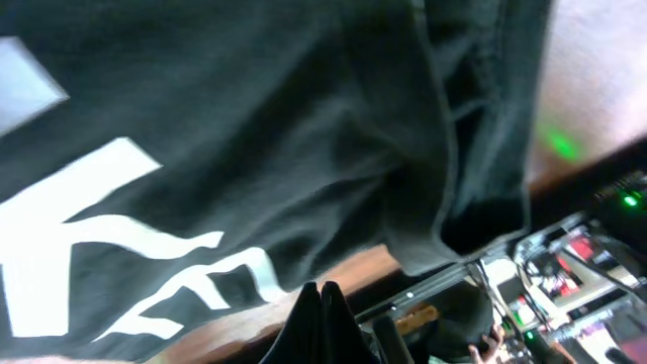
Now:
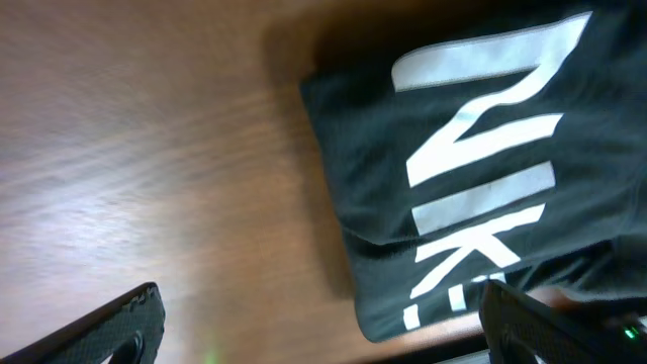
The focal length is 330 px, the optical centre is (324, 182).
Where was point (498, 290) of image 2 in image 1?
on the gripper
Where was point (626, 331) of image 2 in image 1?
[625, 198]
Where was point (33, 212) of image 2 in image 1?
out of view
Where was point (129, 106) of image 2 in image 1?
out of view
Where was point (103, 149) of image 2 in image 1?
out of view
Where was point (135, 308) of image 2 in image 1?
on the gripper
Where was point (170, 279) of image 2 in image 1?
out of view
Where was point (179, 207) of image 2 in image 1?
out of view
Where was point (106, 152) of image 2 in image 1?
out of view
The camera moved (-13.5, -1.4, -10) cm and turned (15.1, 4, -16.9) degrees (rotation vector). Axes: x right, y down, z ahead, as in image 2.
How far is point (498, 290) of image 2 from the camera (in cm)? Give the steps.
Match in image 1: it moves with the camera, so can't triangulate
Depth by eye ≈ 8.7 cm
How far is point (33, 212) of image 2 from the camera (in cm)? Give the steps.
Match in image 1: out of view, so can't triangulate
Depth by eye ≈ 18.1 cm
